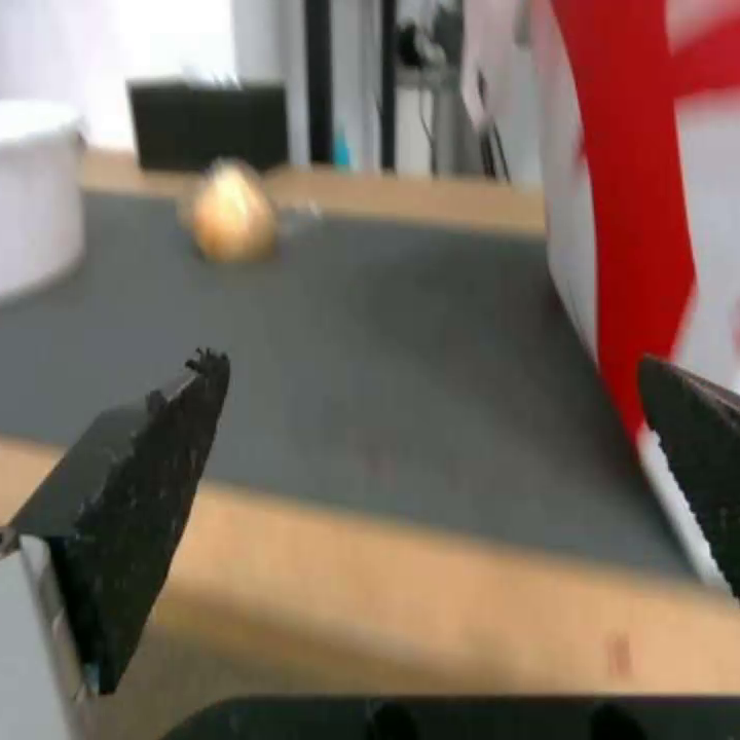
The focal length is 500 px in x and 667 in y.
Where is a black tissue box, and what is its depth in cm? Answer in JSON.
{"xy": [189, 124], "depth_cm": 73.7}
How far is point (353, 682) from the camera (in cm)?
19.5
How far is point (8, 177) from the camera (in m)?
0.356
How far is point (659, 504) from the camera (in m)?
0.242
